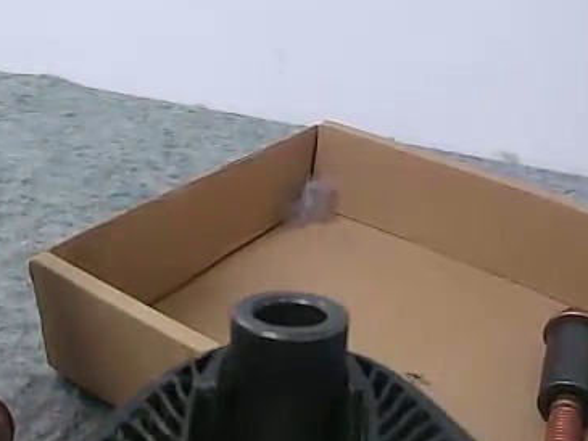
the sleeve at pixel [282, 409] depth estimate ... 113mm
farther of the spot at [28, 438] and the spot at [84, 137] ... the spot at [84, 137]
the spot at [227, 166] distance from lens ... 264mm
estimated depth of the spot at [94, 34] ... 471mm
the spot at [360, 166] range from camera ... 299mm
